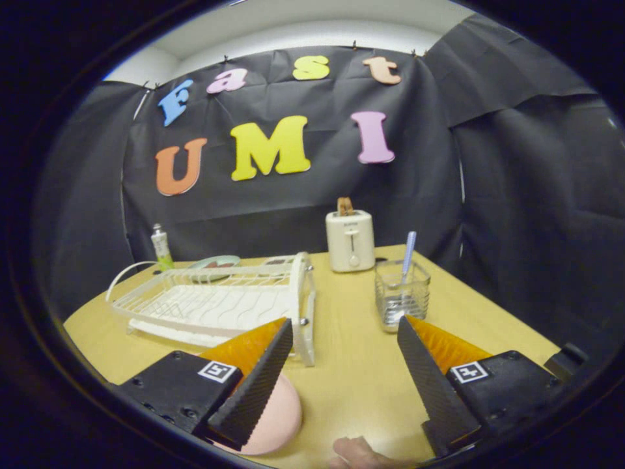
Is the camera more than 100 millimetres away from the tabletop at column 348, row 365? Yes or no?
yes

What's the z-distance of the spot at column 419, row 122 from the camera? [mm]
The depth is 763 millimetres.

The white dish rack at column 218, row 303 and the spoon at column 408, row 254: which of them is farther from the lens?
The white dish rack is farther.

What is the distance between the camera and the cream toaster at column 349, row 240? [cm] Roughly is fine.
That's 53 centimetres.

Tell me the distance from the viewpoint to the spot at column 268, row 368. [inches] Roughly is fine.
I'd estimate 3 inches.

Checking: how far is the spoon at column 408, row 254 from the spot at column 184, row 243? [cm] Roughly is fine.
That's roughly 95 centimetres.

